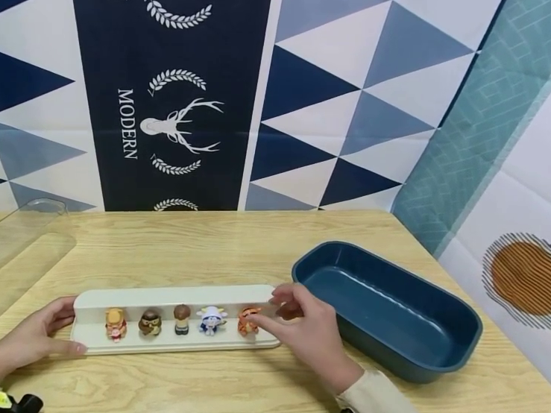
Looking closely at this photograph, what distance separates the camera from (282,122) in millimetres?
683

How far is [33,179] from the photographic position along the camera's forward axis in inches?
25.00

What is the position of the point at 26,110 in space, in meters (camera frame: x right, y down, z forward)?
(-0.438, -0.190, 0.544)

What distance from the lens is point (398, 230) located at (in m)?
0.847

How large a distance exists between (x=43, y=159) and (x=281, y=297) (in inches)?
20.63

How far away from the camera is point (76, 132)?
0.597 m

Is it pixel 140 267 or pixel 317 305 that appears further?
pixel 140 267

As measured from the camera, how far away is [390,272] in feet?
2.114

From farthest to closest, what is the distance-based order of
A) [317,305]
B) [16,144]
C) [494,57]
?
[494,57] → [16,144] → [317,305]

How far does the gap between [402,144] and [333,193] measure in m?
0.171

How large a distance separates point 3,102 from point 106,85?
186 mm

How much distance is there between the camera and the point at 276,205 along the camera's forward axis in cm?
83.9

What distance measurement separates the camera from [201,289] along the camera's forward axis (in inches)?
22.81

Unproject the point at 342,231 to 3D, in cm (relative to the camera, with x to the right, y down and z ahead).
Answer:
(13.7, 5.9, 80.4)

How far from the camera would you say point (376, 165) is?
794 mm

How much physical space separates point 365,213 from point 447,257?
181 mm

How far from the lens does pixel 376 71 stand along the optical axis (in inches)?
25.72

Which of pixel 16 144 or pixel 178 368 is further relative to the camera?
pixel 16 144

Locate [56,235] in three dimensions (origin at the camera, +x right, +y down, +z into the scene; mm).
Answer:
(-439, 67, 644)

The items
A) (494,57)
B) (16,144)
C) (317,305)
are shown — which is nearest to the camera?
(317,305)

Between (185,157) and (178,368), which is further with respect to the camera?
(185,157)

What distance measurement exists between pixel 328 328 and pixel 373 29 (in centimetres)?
51.1

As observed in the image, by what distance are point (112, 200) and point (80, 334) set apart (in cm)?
34.7
